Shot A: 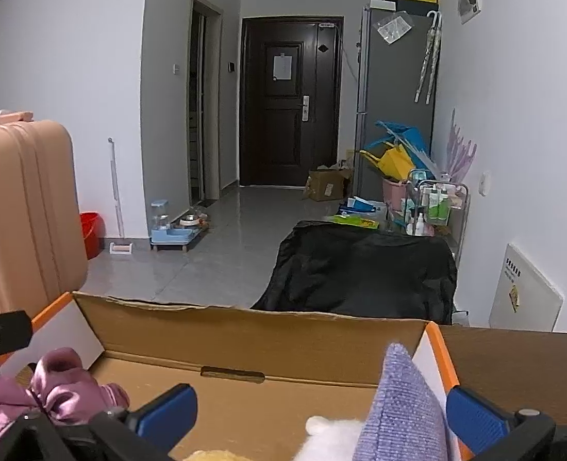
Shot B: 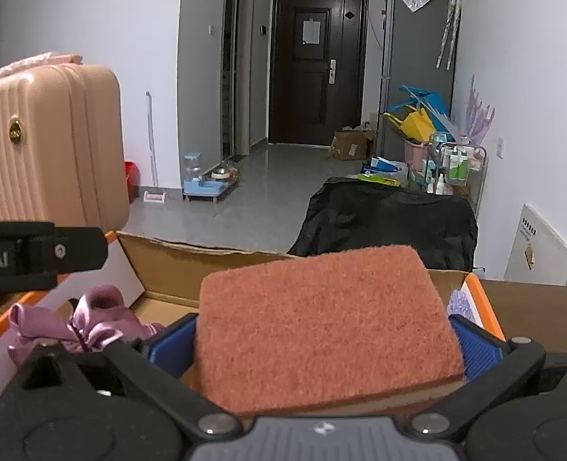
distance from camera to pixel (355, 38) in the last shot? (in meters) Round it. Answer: 3.92
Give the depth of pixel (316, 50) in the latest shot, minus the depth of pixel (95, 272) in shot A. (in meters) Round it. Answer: 1.61
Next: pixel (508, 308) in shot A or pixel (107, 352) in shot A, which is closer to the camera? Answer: pixel (107, 352) in shot A
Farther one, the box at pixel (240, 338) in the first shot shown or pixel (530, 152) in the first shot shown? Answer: pixel (530, 152) in the first shot shown
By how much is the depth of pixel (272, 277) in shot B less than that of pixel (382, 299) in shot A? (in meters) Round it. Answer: 0.88
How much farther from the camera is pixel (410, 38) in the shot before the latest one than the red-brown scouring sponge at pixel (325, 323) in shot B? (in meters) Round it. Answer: 2.29
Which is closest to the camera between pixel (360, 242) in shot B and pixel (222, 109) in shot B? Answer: pixel (360, 242) in shot B
